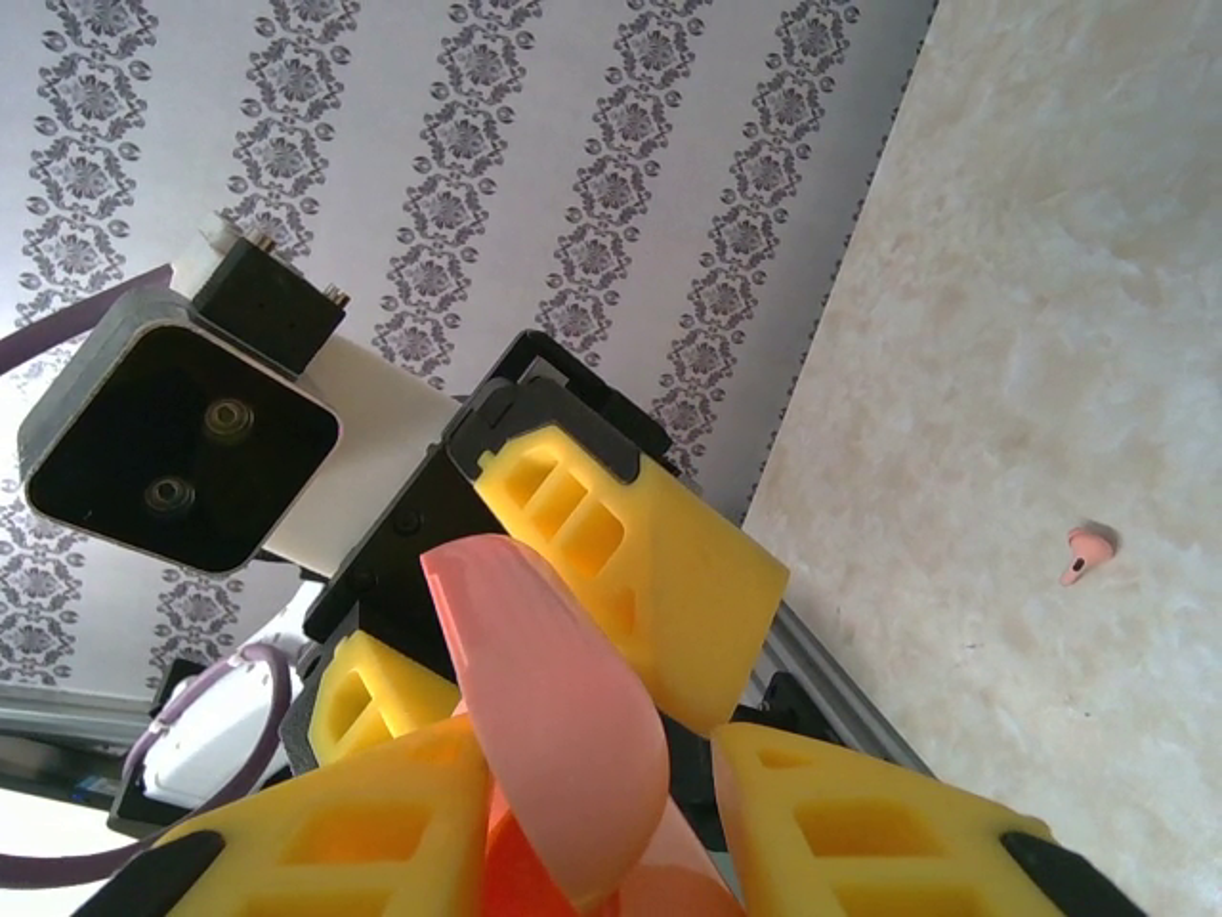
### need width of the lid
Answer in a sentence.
The estimated width of the lid is 17 mm.

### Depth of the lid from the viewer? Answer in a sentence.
The z-distance from the camera to the lid is 74 mm.

